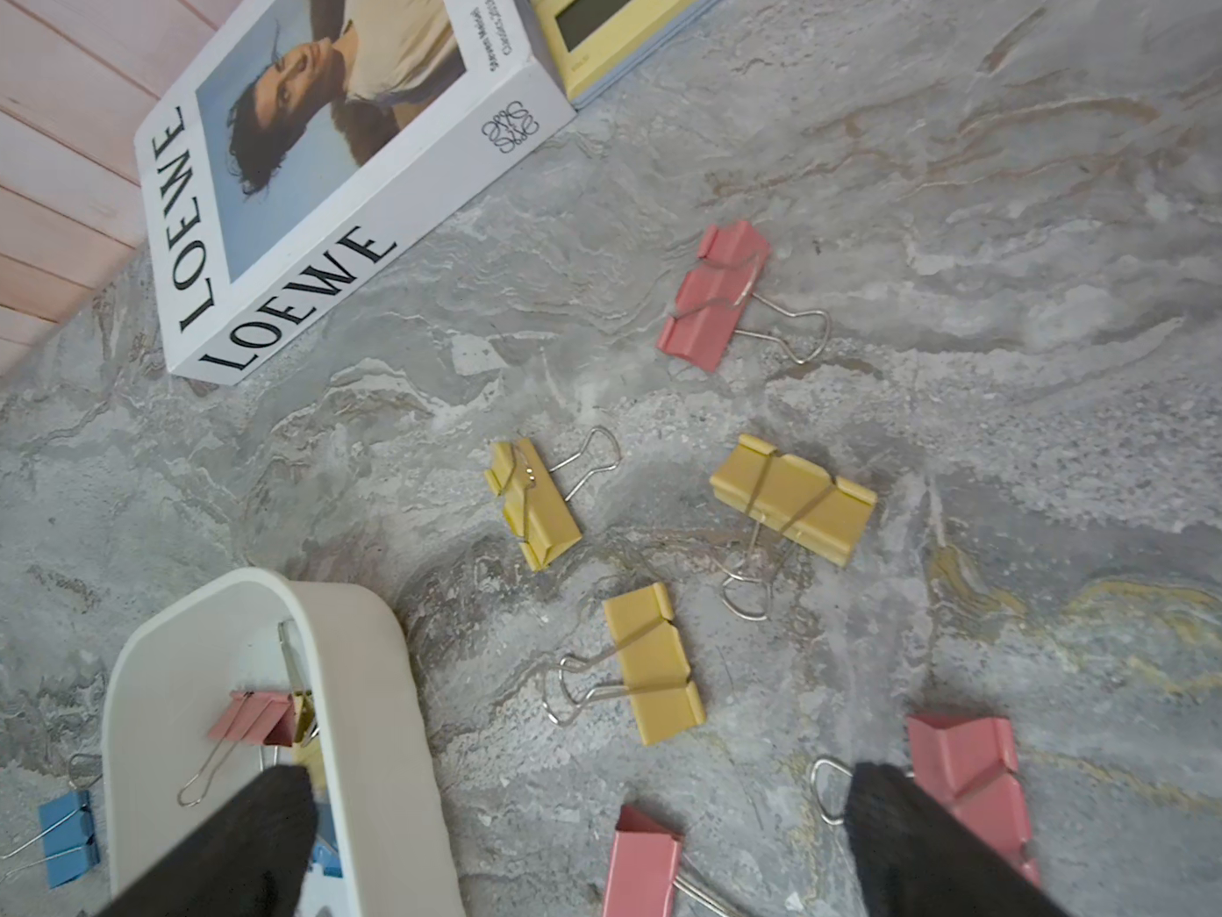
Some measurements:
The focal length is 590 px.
To get to the pink clip near [961, 749], must the white storage box near [205, 648] move right or left in the picture?
A: right
B: left
=> A
To get to the yellow clip near [773, 486], must the pink clip near [961, 749] move right or left in the picture?
A: right
B: left
=> B
Select farther or closer: relative to the camera, which way must the white storage box near [205, 648] move to reach the pink clip near [961, 749]?
A: farther
B: closer
=> B
Hey, can you tell me whether the yellow clip near [773, 486] is closer to the camera or farther from it than the white storage box near [205, 648]?
A: farther
B: closer
=> B
